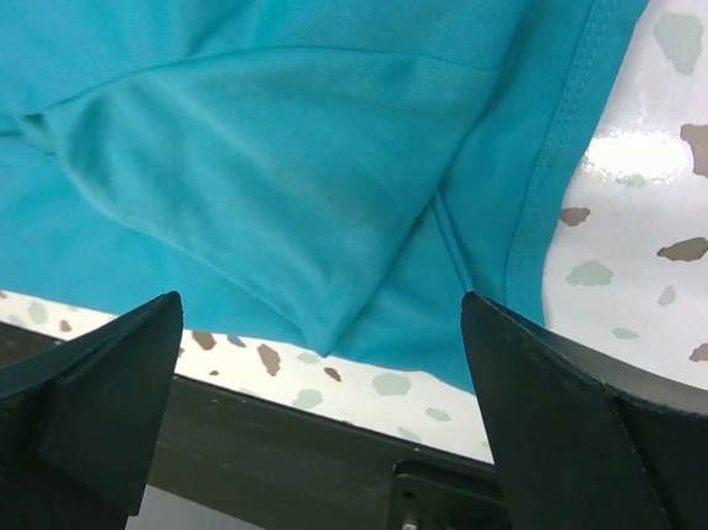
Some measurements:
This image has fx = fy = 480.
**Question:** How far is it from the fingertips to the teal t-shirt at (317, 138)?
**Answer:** about 7.1 cm

